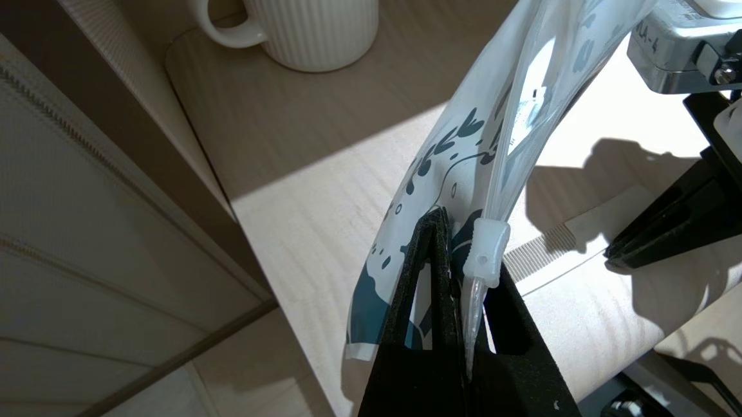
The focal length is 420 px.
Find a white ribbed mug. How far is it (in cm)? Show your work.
Location: (313, 34)
Opposite edges: (208, 36), (374, 36)
Apparent size = 374 - 208 = 166 px
Real size: about 11.0 cm
Distance from the camera = focal length * real size / apparent size = 420 * 11.0 / 166 = 27.8 cm
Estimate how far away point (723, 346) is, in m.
1.040
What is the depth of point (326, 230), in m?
0.256
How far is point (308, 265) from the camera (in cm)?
24.8
